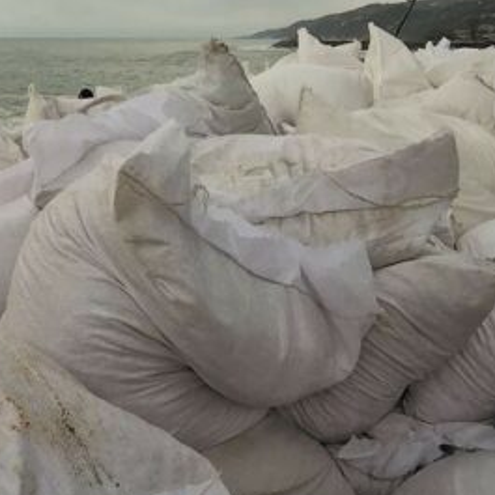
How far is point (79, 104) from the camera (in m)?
2.479
